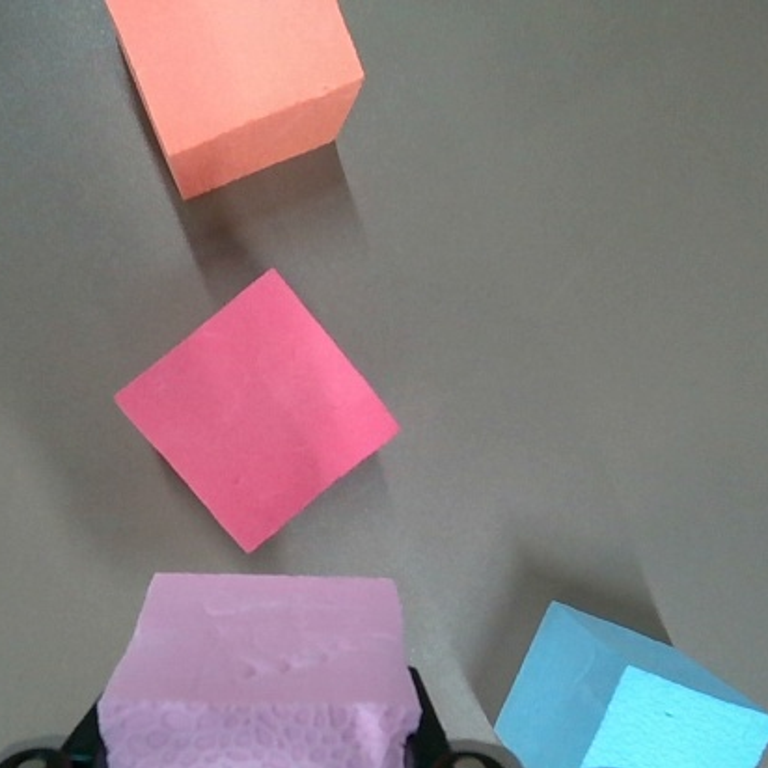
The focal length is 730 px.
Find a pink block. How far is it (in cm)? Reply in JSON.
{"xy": [256, 409], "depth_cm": 21.0}
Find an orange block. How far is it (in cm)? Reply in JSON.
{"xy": [246, 82], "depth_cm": 19.8}
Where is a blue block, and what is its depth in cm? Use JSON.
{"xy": [603, 698], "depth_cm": 23.8}
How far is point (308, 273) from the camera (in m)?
0.264
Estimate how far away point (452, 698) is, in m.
0.292
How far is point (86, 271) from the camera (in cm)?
25.7
